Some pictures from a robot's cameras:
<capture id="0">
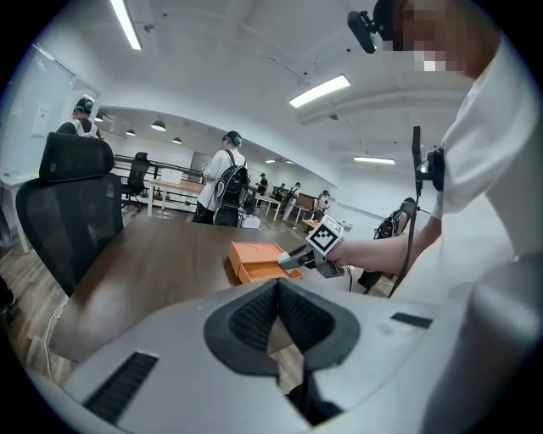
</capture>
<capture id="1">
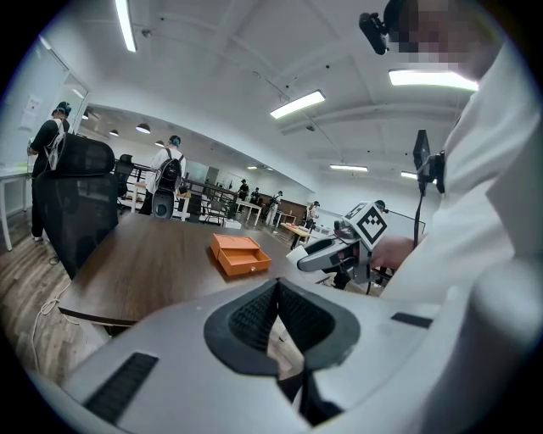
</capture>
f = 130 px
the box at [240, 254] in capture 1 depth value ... 0.68 m
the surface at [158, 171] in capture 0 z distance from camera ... 2.26 m
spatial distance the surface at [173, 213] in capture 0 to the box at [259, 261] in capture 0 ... 2.96 m
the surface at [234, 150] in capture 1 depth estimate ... 3.26 m
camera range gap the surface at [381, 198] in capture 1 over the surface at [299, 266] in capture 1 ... 3.47 m
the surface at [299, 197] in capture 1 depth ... 5.63 m
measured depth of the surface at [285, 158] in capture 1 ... 4.35 m
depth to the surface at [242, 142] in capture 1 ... 3.24 m
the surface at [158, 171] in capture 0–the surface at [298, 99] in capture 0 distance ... 3.25 m
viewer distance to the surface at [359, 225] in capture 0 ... 4.25 m
